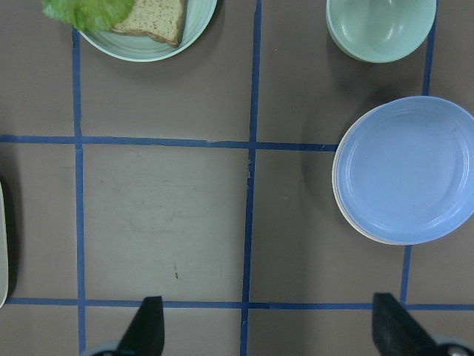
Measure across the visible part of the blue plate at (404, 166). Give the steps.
Actual span ≈ 20.1 cm
Opposite edges: (403, 99), (403, 244)
Span in pixels = 244 - 99 = 145 px
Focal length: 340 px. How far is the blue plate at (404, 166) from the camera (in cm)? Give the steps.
Depth = focal length · actual span / span in pixels = 340 · 20.1 / 145 = 47.1 cm
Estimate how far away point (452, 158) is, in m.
0.487
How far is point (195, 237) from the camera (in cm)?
50.2
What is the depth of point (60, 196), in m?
0.487
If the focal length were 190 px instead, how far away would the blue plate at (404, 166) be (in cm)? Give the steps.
Depth = focal length · actual span / span in pixels = 190 · 20.1 / 145 = 26.3 cm
